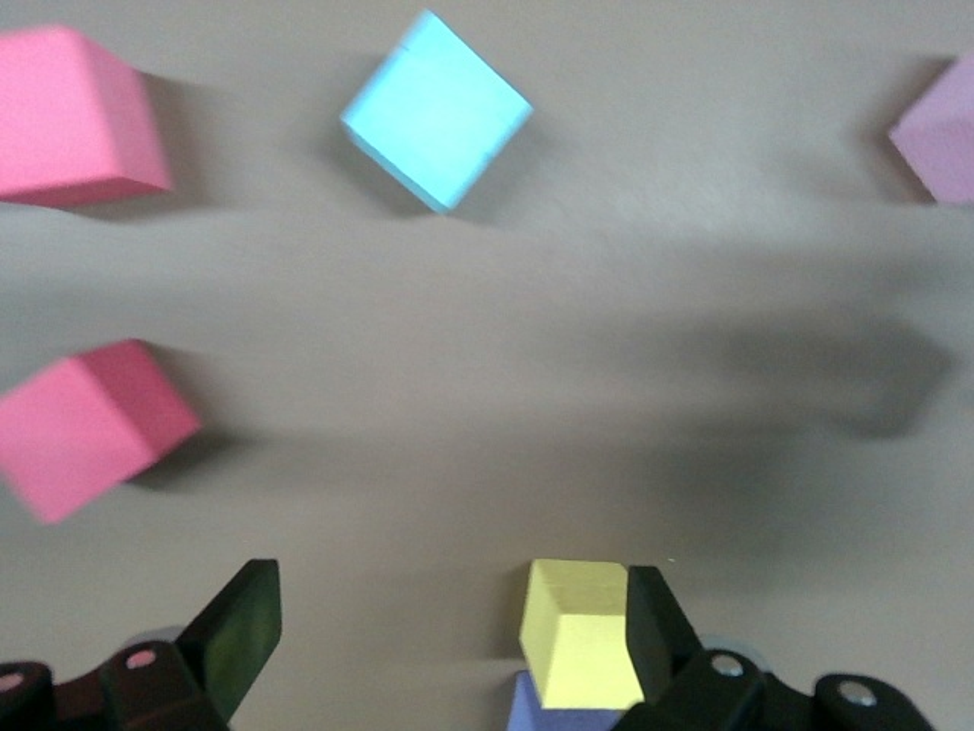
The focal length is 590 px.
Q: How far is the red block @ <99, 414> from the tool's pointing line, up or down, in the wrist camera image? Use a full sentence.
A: The gripper-frame vertical offset from the gripper line to the red block @ <99, 414> comes out to 1.3 inches up.
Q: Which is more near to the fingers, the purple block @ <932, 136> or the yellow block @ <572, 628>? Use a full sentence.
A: Measured against the purple block @ <932, 136> and the yellow block @ <572, 628>, the gripper tips sit closer to the yellow block.
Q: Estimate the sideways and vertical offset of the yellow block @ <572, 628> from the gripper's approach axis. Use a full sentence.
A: In the tool frame, pointing the fingers straight at the yellow block @ <572, 628> calls for a shift of 2.2 inches right and 3.7 inches down.
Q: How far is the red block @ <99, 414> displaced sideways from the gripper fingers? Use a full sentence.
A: The left-right offset of the red block @ <99, 414> with respect to the end effector is 6.7 inches left.
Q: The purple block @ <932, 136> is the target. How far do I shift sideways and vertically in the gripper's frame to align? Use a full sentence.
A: In the gripper's own frame, pointing the fingers straight at the purple block @ <932, 136> calls for a shift of 10.5 inches right and 7.2 inches up.
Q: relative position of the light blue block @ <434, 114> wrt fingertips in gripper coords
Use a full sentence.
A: The move that takes the tool tip to the light blue block @ <434, 114>, in its own frame, is 0.6 inches left, 6.6 inches up and 4.6 inches forward.
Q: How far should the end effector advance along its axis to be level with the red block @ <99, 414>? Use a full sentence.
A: Along the gripper's pointing direction, the red block @ <99, 414> lies ahead of the fingertips by 4.2 inches.
